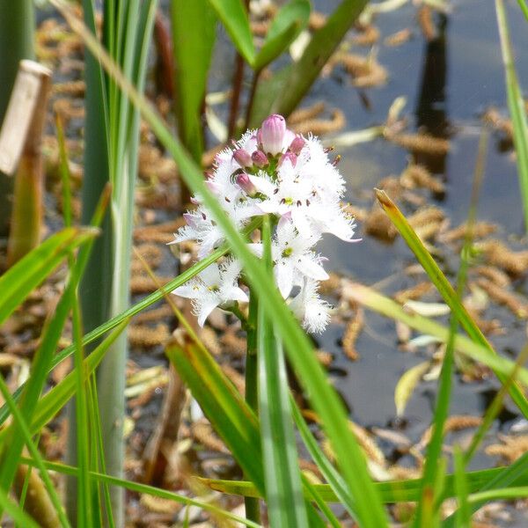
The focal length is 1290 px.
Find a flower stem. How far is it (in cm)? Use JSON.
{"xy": [253, 388], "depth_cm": 52.2}
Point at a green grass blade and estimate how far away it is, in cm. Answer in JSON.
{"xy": [267, 299], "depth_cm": 40.2}
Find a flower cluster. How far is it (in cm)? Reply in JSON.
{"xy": [293, 209], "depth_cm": 51.8}
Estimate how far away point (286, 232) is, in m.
0.523
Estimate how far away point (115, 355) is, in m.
0.644
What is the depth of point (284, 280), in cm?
52.0
